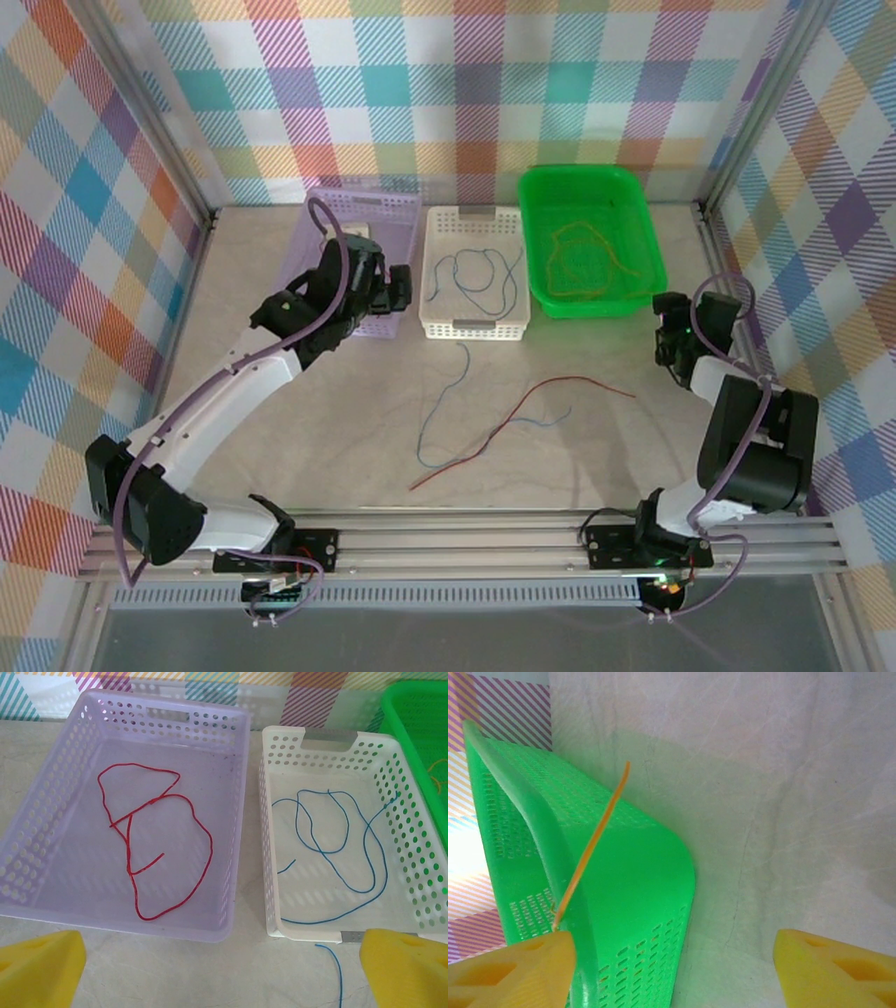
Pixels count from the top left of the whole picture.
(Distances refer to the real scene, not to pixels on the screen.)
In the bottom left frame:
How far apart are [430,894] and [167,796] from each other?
0.374m

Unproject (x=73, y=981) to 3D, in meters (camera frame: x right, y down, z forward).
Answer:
(-0.048, 0.046, 0.089)

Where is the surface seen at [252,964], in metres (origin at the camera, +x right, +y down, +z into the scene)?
(0.039, 0.148, 0.326)

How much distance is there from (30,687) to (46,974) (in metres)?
0.535

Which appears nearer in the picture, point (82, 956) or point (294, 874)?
point (82, 956)

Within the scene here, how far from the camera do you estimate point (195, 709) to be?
41.5cm

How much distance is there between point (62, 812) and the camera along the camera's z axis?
15.03 inches

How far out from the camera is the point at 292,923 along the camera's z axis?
1.147 ft

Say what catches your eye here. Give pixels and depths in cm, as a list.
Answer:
- white basket (270,847): 30.6 cm
- purple basket (42,847): 34.7 cm

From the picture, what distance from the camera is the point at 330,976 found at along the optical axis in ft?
1.070

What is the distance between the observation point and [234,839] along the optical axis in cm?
31.5

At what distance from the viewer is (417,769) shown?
14.27 inches

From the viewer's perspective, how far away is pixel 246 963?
32.7 centimetres

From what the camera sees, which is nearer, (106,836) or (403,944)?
(403,944)

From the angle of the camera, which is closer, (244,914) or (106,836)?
(244,914)

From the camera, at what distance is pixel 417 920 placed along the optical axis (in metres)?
0.347

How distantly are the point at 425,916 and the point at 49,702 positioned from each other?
2.131 ft

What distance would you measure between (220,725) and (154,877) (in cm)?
25.7
